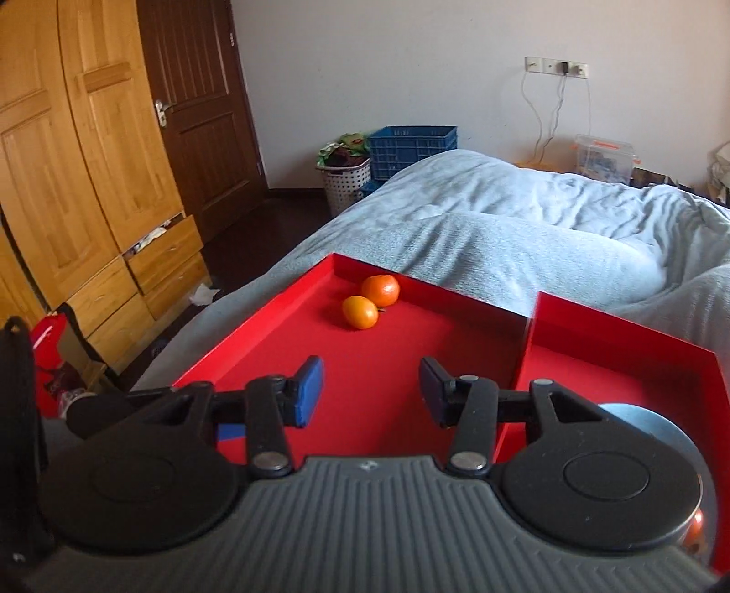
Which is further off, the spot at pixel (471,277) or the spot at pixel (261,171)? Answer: The spot at pixel (261,171).
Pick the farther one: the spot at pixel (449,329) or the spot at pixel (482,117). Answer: The spot at pixel (482,117).
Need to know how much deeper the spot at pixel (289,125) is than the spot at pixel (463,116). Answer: 0.49 m.
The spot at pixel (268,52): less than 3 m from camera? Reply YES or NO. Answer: YES.
